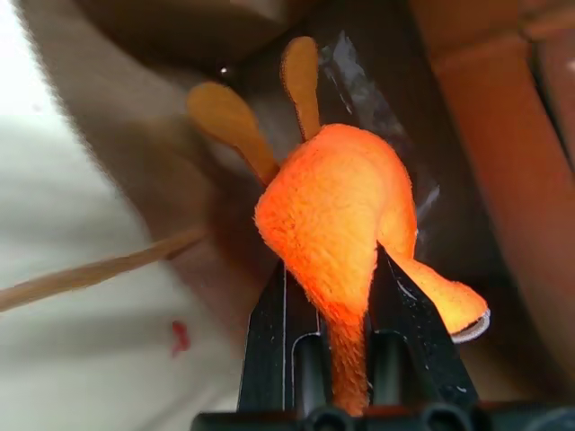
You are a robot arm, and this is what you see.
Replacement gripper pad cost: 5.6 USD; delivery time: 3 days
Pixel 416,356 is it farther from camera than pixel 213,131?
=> no
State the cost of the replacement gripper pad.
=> The replacement gripper pad costs 5.6 USD.
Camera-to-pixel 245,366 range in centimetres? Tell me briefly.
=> I'd say 6.1 centimetres.
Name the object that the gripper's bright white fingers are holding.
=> The fingers are black; they hold a fuzzy orange item.
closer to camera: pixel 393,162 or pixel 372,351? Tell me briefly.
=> Pretty sure it's pixel 372,351.
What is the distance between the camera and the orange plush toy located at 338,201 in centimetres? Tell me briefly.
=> I'd estimate 7.1 centimetres.
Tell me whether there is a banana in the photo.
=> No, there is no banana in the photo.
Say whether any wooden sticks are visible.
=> Yes, wooden sticks are visible.
